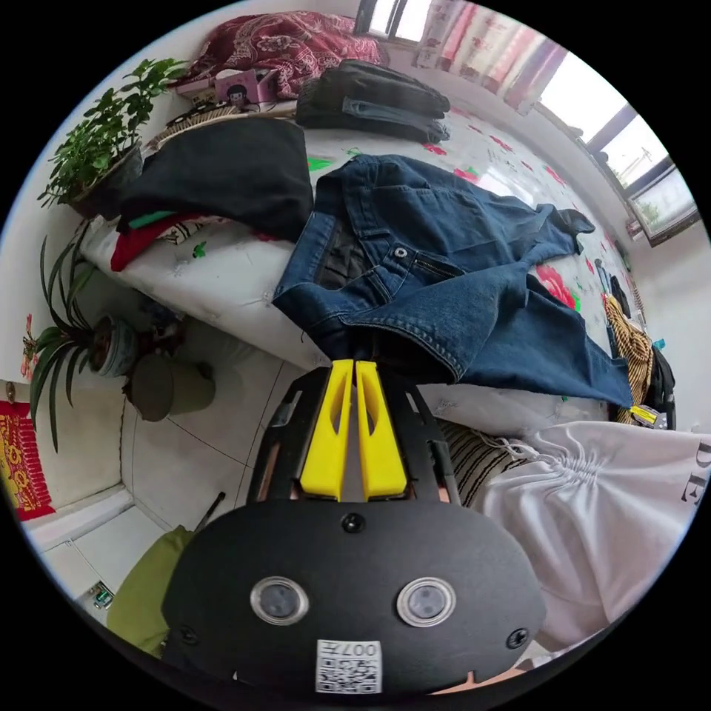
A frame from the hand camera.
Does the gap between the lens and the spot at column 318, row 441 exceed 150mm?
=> nope
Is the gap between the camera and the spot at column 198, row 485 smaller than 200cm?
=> yep
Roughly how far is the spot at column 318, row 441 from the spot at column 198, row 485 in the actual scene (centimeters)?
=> ~128cm
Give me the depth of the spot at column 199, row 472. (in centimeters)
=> ~82cm
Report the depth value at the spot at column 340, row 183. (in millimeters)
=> ~257mm
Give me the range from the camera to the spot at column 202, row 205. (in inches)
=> ~7in
